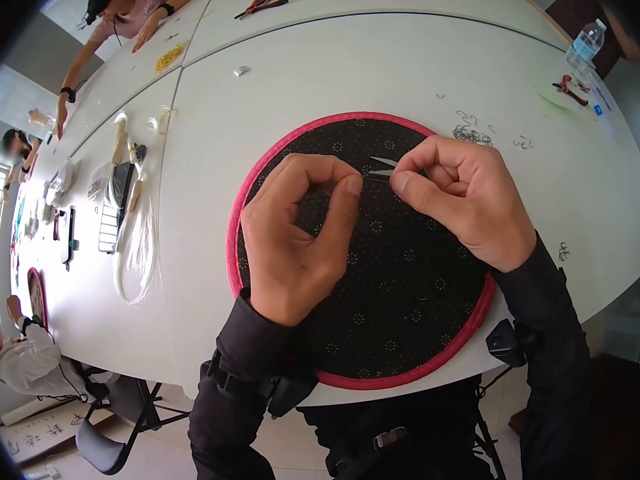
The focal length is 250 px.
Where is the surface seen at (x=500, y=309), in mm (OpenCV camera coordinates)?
(195, 72, 204)

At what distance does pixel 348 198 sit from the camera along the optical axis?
0.16 m

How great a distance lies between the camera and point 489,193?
0.425 feet

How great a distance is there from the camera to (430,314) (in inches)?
8.56

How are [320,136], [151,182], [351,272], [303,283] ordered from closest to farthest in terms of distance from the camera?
[303,283] < [351,272] < [320,136] < [151,182]

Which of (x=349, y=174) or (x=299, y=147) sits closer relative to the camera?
(x=349, y=174)

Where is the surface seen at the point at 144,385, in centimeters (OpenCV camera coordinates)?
(-71.6, 57.1, 66.4)

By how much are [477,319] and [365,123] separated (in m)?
0.24

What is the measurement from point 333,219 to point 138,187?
1.152ft

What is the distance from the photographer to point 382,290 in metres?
0.23

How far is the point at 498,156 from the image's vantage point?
0.13 meters

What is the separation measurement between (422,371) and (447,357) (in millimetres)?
30

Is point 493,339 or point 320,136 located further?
point 320,136

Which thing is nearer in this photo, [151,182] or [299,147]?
[299,147]

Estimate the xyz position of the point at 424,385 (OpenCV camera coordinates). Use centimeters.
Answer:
(11.1, 15.3, 20.9)

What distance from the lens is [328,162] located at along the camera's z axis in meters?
0.15

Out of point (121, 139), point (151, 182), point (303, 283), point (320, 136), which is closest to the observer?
point (303, 283)

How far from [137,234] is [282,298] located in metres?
0.30

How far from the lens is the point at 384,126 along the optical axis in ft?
0.82

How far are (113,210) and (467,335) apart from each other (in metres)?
0.55

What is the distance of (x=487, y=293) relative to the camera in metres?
0.21

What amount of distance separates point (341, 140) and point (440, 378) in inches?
11.11

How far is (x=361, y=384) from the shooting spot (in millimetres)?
214
